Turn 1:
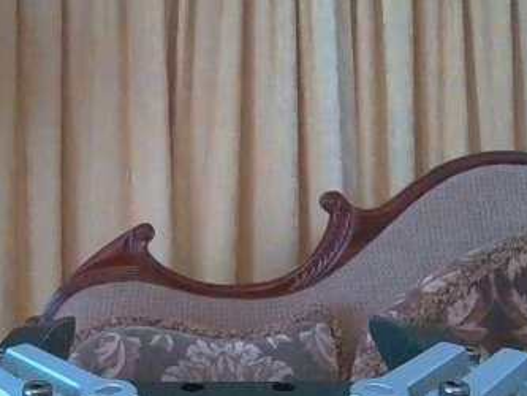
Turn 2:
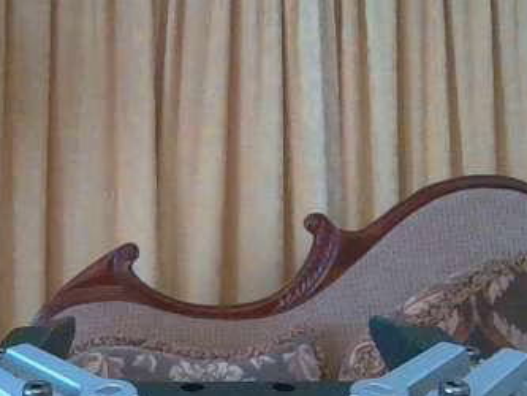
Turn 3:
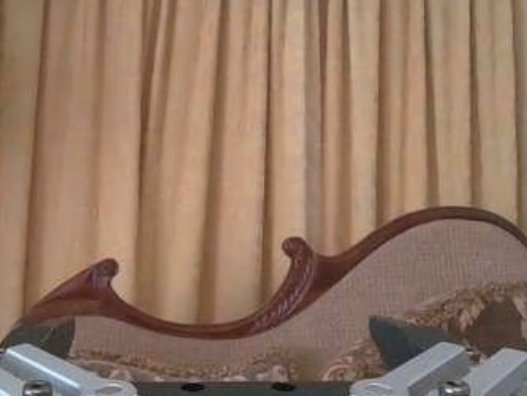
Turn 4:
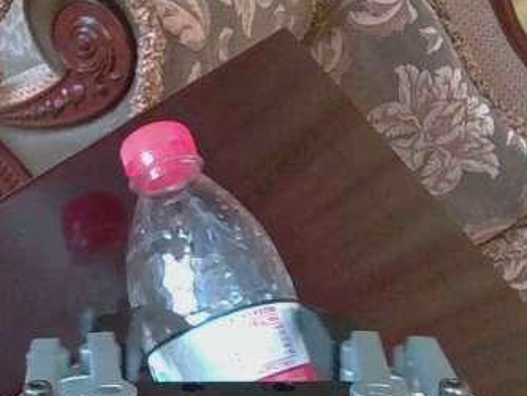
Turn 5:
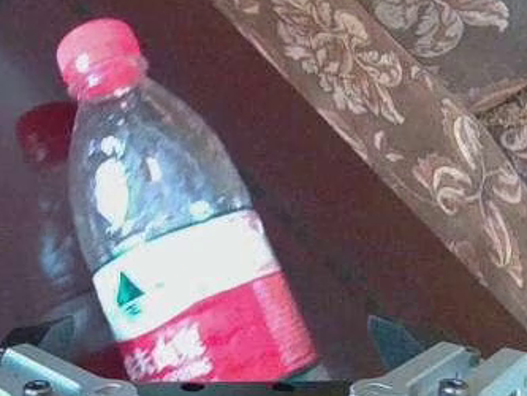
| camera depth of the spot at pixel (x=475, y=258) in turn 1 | 1.68 metres |
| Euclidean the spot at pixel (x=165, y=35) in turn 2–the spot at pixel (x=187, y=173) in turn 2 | 0.52 metres |
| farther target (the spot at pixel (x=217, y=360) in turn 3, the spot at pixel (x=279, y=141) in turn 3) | the spot at pixel (x=279, y=141) in turn 3 |
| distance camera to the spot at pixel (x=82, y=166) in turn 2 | 2.26 metres |
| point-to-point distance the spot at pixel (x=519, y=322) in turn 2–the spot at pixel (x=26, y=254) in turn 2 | 1.62 metres |
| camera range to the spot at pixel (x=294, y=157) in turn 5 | 0.33 metres |
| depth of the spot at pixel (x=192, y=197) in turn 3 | 2.35 metres |
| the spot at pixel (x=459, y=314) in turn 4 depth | 0.44 metres |
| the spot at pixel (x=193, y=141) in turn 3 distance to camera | 2.37 metres |
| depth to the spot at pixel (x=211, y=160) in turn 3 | 2.38 metres |
